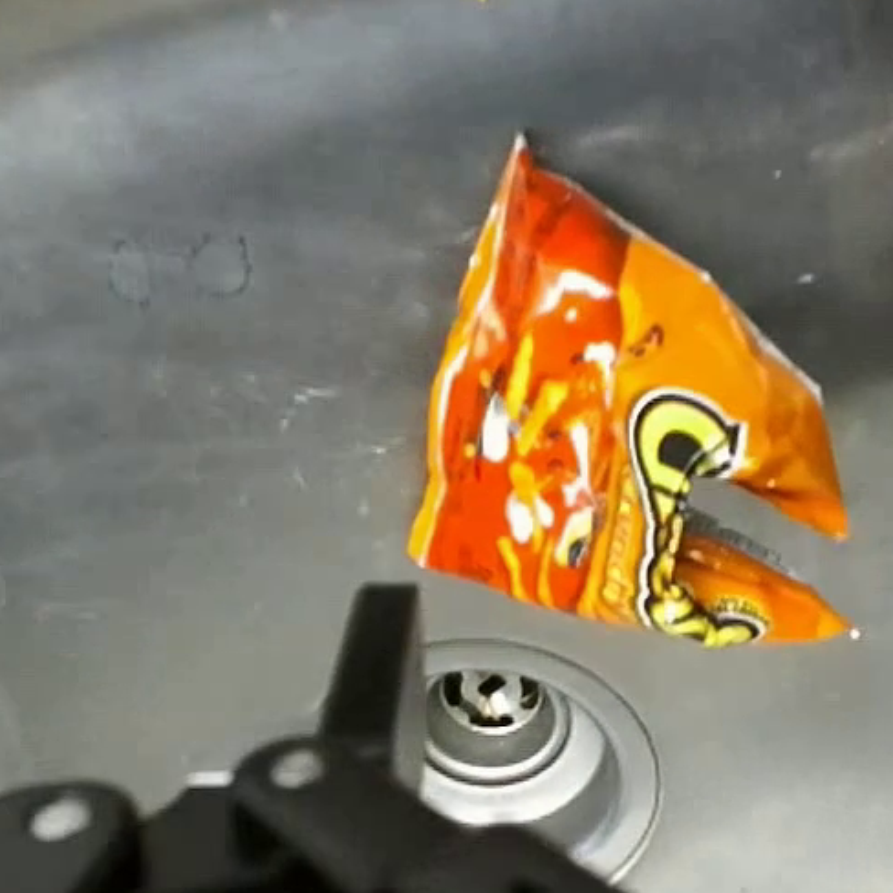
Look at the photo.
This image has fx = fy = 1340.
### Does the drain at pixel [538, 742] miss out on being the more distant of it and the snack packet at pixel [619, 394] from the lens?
No

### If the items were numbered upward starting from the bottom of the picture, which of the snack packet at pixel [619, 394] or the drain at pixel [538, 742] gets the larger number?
The snack packet

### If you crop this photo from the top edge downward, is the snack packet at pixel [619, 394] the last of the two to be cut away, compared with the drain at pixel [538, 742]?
No

